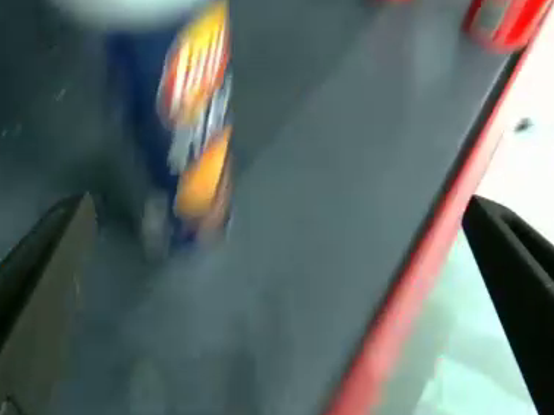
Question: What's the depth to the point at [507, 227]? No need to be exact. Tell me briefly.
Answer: Depth: 11 cm.

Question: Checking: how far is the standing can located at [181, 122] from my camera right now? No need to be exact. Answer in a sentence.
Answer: Its depth is about 23 cm.

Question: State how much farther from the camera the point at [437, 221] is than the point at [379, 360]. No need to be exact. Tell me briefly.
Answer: Looks like 6 cm.

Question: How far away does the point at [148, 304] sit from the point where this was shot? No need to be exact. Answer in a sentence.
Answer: I'd estimate 32 cm.

